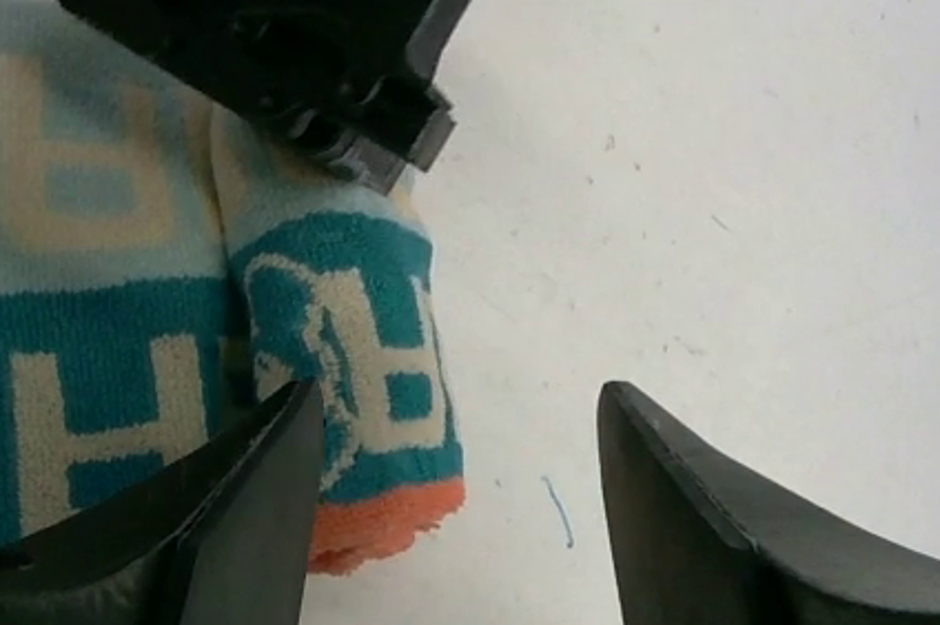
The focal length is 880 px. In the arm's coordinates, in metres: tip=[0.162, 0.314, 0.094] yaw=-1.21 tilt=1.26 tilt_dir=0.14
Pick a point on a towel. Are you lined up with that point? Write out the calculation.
Towel: at (29, 264)
Going straight down, the gripper lands at: (360, 433)
Error right in the picture ≈ -0.062 m
Error up in the picture ≈ 0.031 m
Picture right, in the arm's axes = (cos(yaw), sin(yaw)) = (cos(-1.21), sin(-1.21)) = (0.353, -0.936)
Picture up, in the arm's axes = (-sin(yaw), cos(yaw)) = (0.936, 0.353)
Move = error right × picture right + error up × picture up = -0.062 × (0.353, -0.936) + 0.031 × (0.936, 0.353) = (0.007, 0.069) m
Target = tip + move = (0.162, 0.314) + (0.007, 0.069) = (0.169, 0.383) m
Length of the move = √(0.007² + 0.069²) = 0.069 m
Lined up (within 0.02 m)? 0.069 ≥ 0.02, so no
